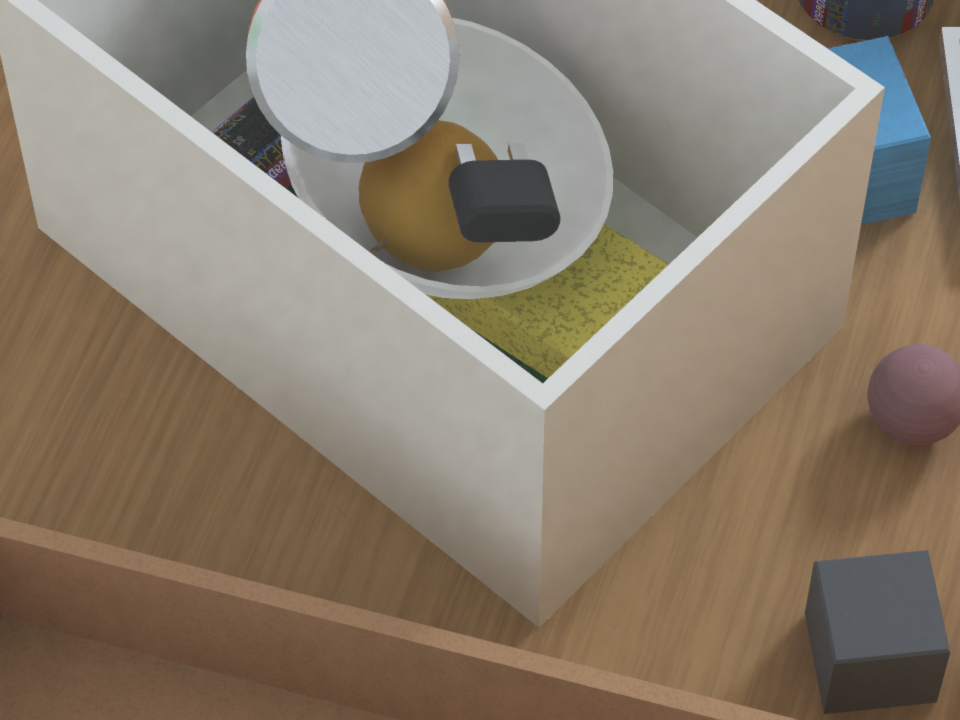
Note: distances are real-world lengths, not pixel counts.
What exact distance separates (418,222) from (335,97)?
0.212 ft

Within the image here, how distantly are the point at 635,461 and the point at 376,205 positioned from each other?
0.15m

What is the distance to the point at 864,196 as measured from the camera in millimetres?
1257

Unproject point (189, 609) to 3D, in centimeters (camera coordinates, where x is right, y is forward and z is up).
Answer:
(-11.4, 120.5, -9.8)

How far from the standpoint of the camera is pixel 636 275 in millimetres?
1307

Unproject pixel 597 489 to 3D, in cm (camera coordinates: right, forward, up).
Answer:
(4.7, 121.5, -5.1)

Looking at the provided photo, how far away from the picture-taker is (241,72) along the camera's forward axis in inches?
55.59

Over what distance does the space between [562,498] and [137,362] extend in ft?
0.78

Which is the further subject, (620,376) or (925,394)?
(925,394)

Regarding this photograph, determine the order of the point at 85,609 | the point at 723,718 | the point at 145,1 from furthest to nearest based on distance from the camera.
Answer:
the point at 145,1
the point at 85,609
the point at 723,718

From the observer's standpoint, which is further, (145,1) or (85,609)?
(145,1)

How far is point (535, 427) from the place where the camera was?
1133 mm

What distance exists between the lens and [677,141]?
1319 millimetres

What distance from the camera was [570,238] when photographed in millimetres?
1296

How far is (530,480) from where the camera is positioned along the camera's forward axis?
1.17 meters

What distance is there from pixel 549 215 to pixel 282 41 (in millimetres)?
126

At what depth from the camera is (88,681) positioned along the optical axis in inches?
48.99
